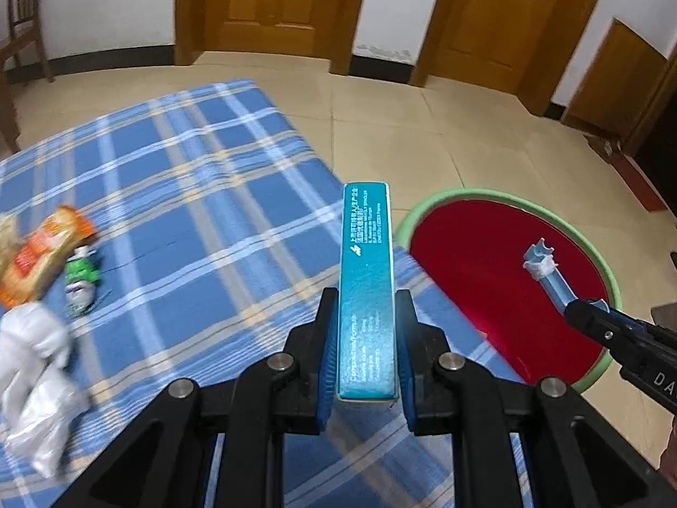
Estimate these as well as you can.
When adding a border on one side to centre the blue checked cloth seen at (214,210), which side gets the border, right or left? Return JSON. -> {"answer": "left"}
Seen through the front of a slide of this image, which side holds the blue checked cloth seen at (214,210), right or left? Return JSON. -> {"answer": "left"}
